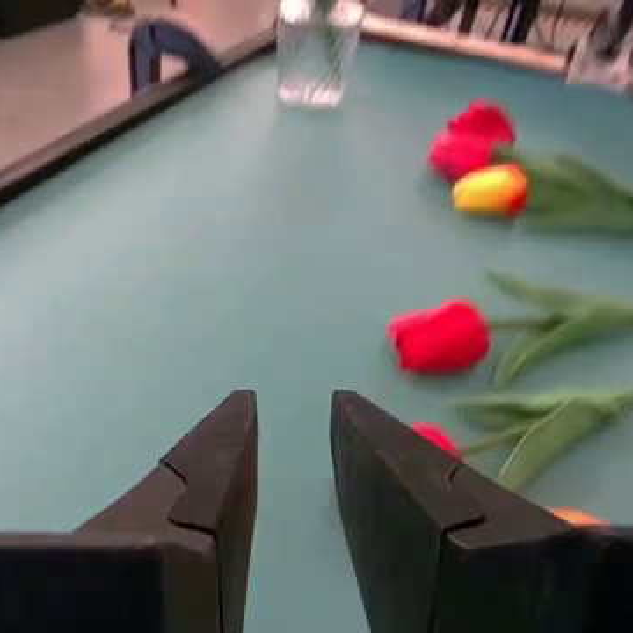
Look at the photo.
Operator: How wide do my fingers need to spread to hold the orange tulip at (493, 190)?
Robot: 32 mm.
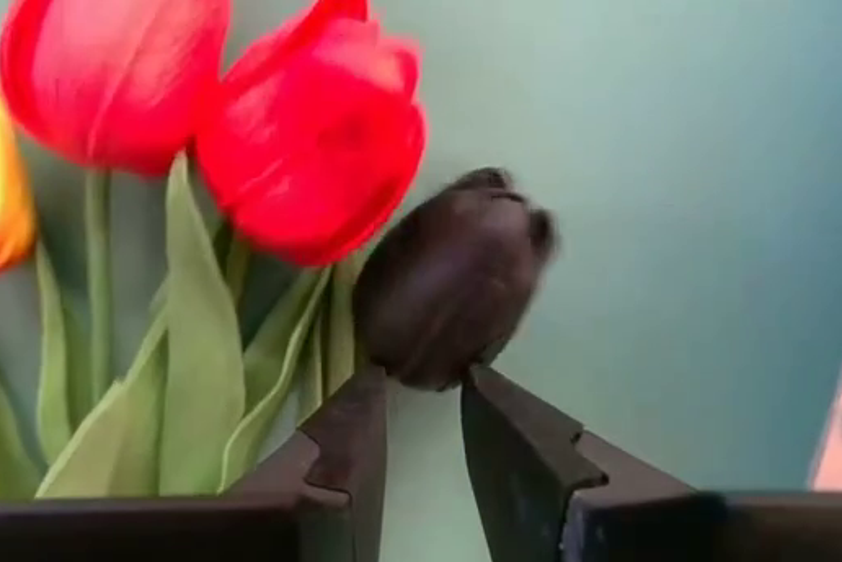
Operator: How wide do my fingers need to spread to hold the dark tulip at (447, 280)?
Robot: 41 mm.
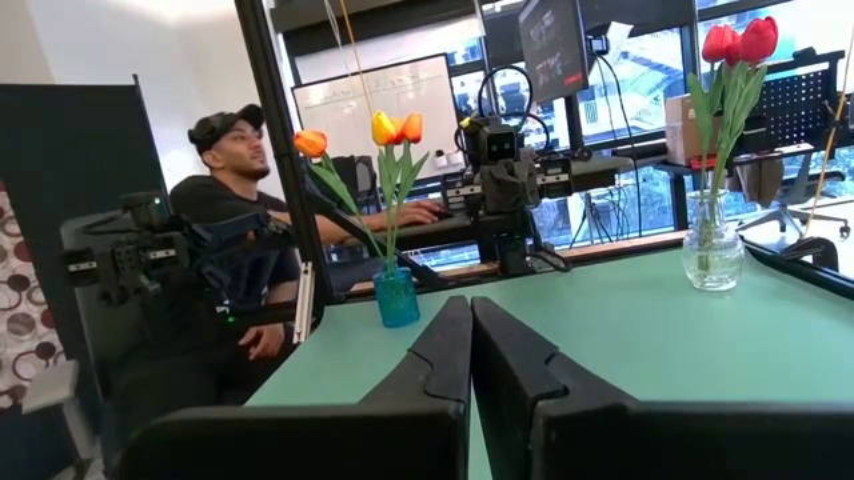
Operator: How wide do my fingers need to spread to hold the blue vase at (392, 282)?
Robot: 61 mm.
